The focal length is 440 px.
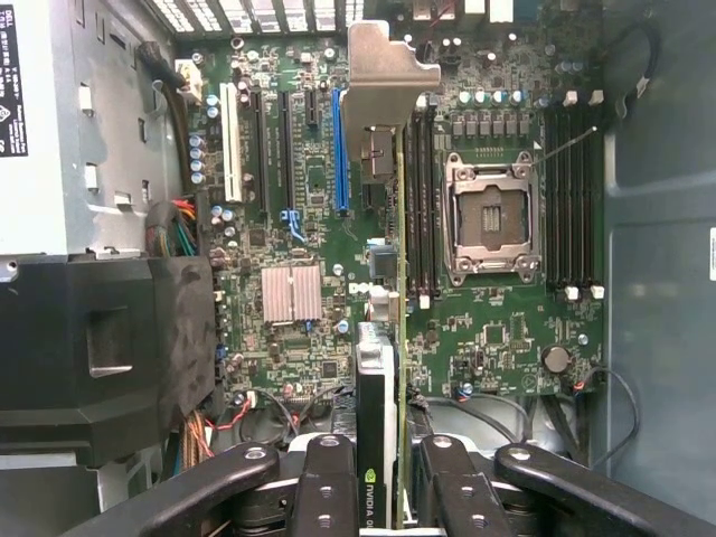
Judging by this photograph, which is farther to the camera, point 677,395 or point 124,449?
point 677,395

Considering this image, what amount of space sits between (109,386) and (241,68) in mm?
244

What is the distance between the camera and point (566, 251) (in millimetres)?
345

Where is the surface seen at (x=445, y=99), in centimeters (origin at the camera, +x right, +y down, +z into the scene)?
(6.8, -13.5, 33.8)

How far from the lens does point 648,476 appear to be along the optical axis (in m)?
0.307

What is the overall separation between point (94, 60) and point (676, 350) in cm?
37.7

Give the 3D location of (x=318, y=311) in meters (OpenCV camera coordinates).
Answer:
(-0.030, 0.029, 0.341)

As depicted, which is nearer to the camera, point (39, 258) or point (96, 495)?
point (39, 258)

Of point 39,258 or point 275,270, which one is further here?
point 275,270

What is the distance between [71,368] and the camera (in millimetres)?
197

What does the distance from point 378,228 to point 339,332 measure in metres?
0.087

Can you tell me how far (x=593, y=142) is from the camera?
1.122 feet

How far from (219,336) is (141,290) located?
129 mm

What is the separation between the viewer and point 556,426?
372mm

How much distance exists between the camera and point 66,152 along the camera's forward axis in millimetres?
199

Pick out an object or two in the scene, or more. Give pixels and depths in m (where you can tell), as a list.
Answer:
- empty processor socket (490,218): 0.343 m
- gpu (378,369)
- motherboard (302,223): 0.342 m

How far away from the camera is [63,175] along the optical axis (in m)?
0.196

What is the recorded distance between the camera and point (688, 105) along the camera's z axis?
0.859 ft
